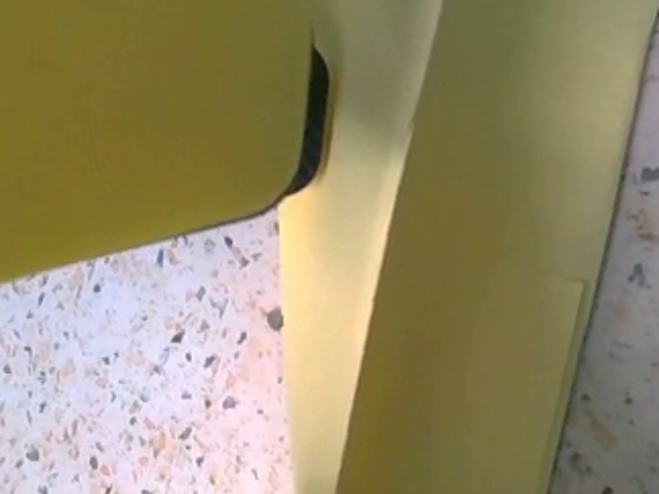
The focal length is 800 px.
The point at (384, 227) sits 96 millimetres from the camera.
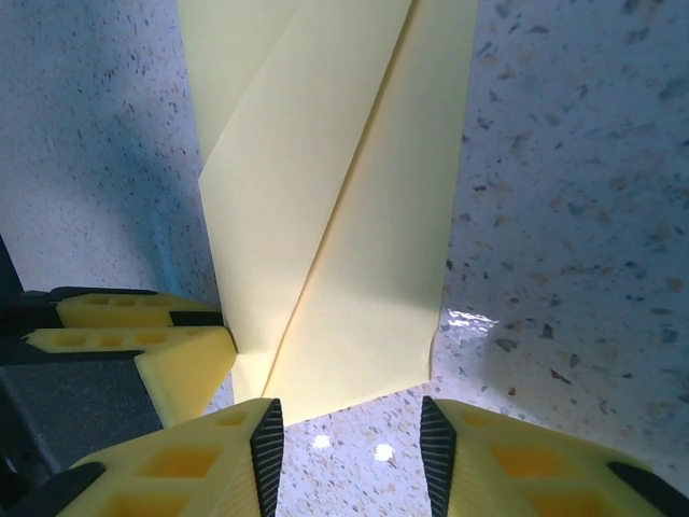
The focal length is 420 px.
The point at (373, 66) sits 91 millimetres from the camera.
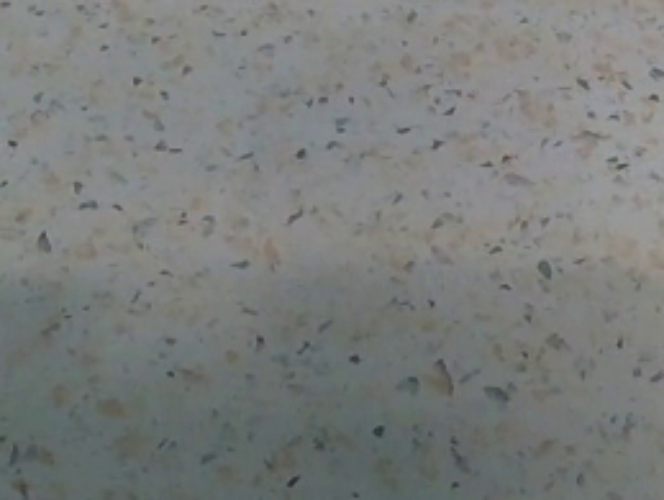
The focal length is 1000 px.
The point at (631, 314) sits 180 millimetres from the camera.
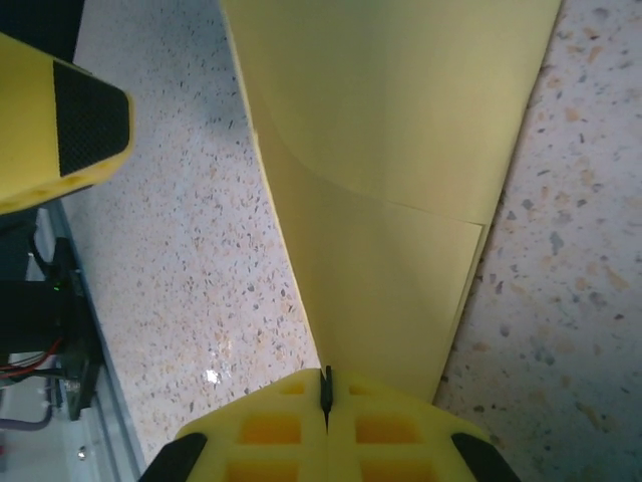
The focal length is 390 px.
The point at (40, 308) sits 326 millimetres from the camera.
